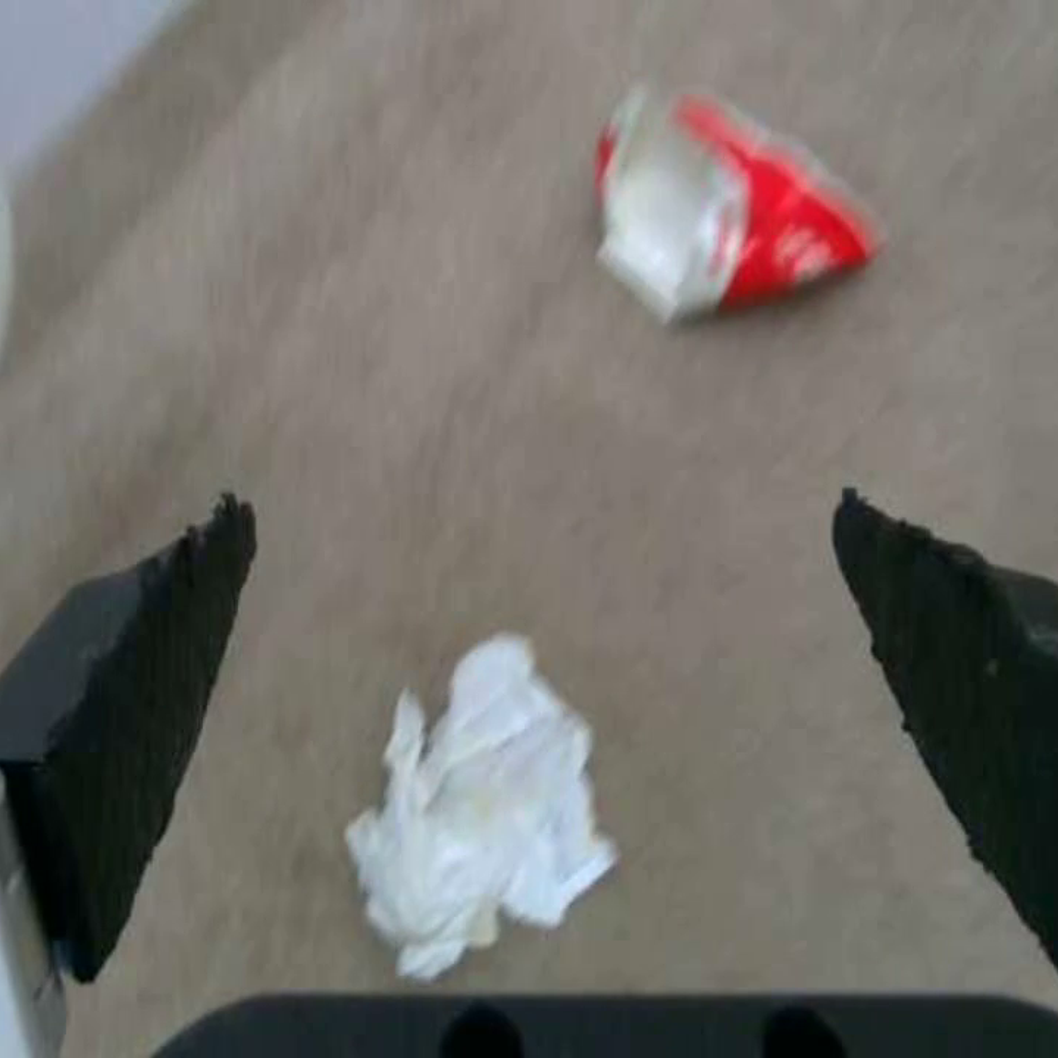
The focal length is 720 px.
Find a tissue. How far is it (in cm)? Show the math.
Position in the image: (475, 810)
Edges: (349, 856), (591, 752)
Size in pixels = √((591 − 349)² + (856 − 752)²) = 263 px
Physical size ≈ 11.4 cm
Depth = focal length × physical size / size in pixels = 720 × 11.4 / 263 = 31.2 cm
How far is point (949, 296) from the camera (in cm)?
37.7
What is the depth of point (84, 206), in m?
0.622
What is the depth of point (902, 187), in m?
0.415
